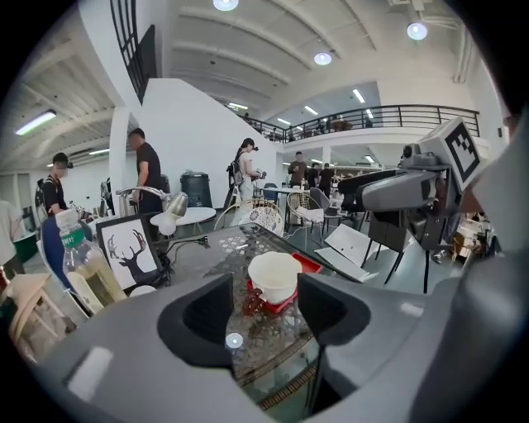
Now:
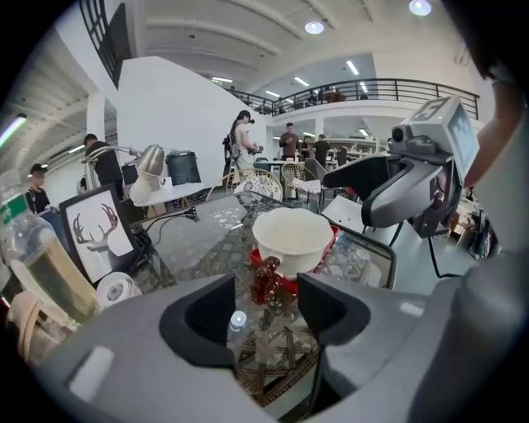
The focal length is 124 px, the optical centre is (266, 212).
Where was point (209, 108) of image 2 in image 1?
[224, 134]
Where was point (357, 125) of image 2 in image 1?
[363, 153]
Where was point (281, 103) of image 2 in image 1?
[291, 131]
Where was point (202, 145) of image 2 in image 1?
[216, 168]
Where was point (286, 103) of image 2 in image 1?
[296, 131]
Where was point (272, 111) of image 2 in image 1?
[282, 138]
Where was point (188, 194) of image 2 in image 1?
[200, 220]
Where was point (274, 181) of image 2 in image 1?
[277, 212]
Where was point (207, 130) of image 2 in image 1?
[221, 155]
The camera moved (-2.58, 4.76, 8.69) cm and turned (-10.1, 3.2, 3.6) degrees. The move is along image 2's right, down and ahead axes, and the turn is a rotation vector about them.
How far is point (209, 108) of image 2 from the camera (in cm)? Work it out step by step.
Match in image 1: (224, 134)
Lens distortion: too large to triangulate
Depth ≈ 223.2 cm
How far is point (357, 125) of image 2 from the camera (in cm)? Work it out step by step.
Match in image 1: (363, 153)
Lens distortion: too large to triangulate
Depth ≈ 337.7 cm
